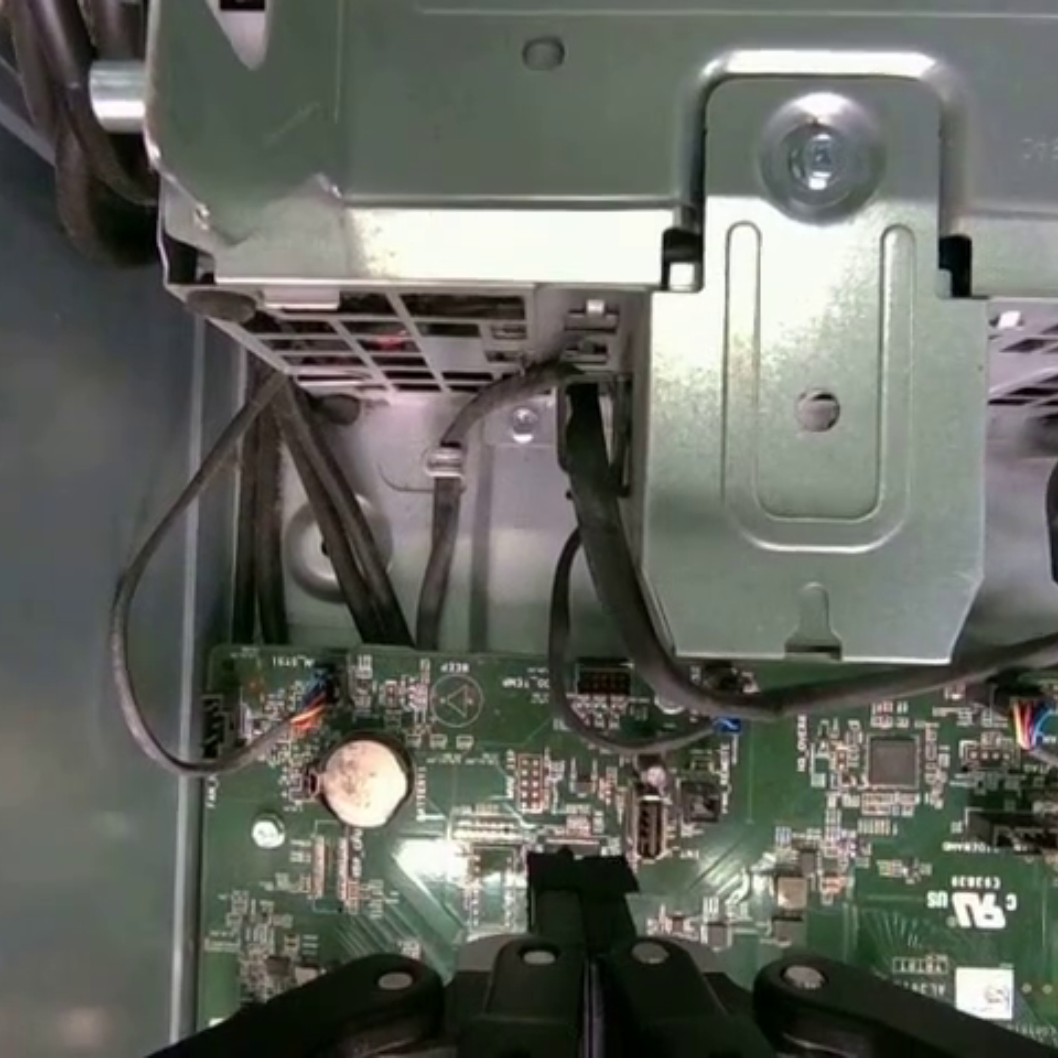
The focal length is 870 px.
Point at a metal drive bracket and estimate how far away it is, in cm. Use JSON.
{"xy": [810, 417], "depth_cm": 12.5}
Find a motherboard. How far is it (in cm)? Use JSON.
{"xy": [893, 838], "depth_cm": 20.2}
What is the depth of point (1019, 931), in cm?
20.0
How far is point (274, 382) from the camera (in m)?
0.195
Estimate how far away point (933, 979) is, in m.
0.200
